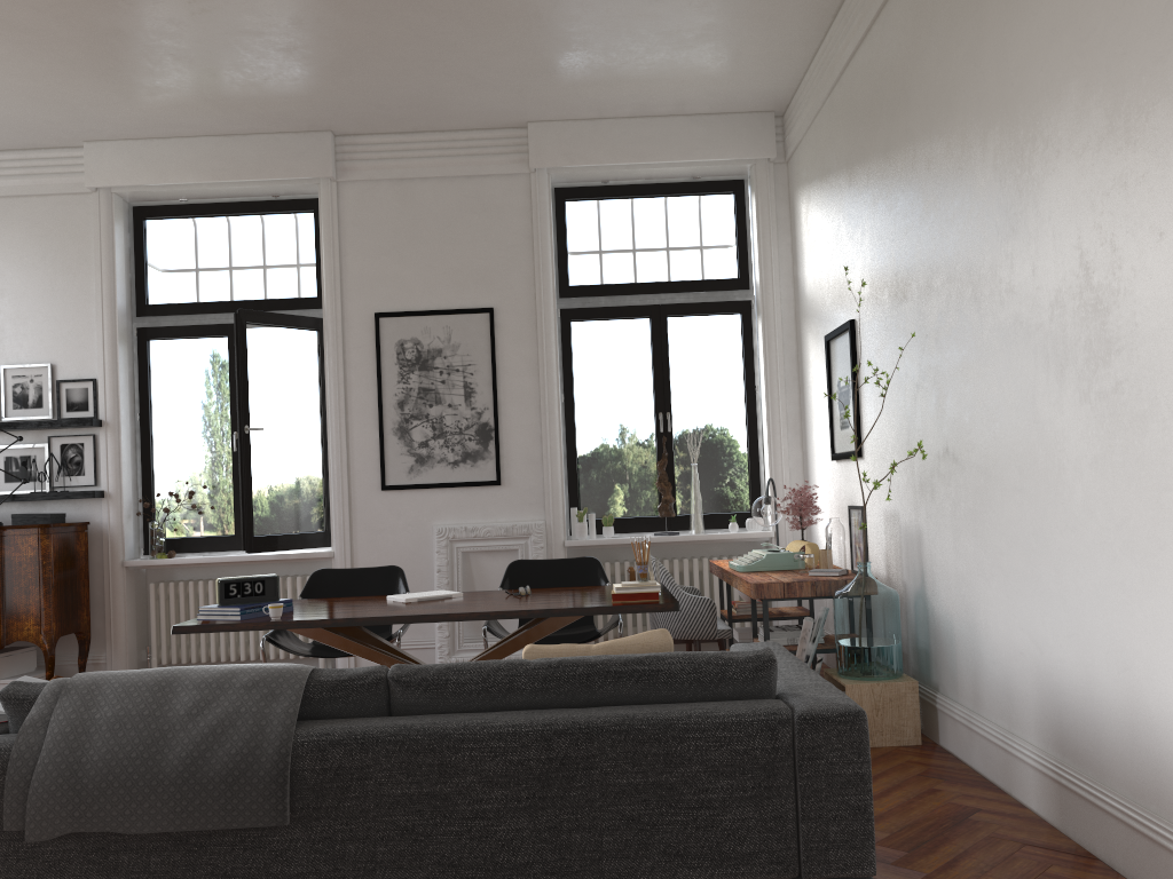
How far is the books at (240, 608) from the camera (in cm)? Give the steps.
Edges: (199, 612), (292, 603)
Real span ≈ 43.7 cm
Span in the image = √((292 − 199)² + (612 − 603)²) = 93 px
Focal length ≈ 1020 px
Depth = focal length × real span ÷ span in the image = 1020 × 43.7 ÷ 93 = 479.3 cm
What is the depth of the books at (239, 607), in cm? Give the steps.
Edges: (199, 610), (291, 602)
Real span ≈ 43.4 cm
Span in the image = √((291 − 199)² + (610 − 602)²) = 92 px
Depth = focal length × real span ÷ span in the image = 1020 × 43.4 ÷ 92 = 481.2 cm
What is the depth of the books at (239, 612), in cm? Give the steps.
Edges: (197, 615), (293, 609)
Real span ≈ 44.8 cm
Span in the image = √((293 − 197)² + (615 − 609)²) = 96 px
Depth = focal length × real span ÷ span in the image = 1020 × 44.8 ÷ 96 = 476.0 cm
